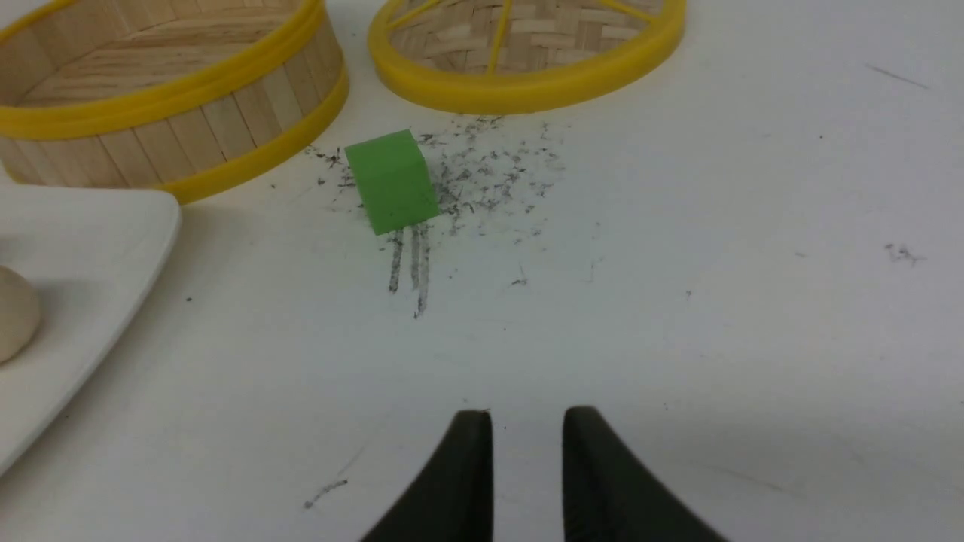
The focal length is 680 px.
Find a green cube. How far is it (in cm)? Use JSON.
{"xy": [393, 181], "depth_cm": 33.6}
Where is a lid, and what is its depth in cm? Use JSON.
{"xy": [527, 46], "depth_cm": 42.9}
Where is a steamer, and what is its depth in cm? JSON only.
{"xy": [159, 91], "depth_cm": 35.3}
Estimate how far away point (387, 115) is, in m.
0.443
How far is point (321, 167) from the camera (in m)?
0.407
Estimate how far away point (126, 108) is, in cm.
35.4
